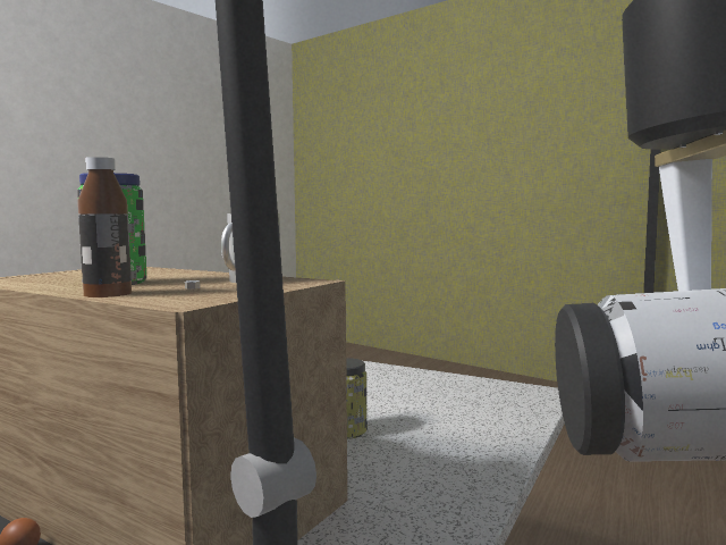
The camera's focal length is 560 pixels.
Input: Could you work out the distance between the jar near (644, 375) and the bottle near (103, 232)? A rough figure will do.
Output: 57 cm
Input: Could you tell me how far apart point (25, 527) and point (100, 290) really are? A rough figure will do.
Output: 31 cm
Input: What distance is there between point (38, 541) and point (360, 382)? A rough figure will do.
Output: 52 cm
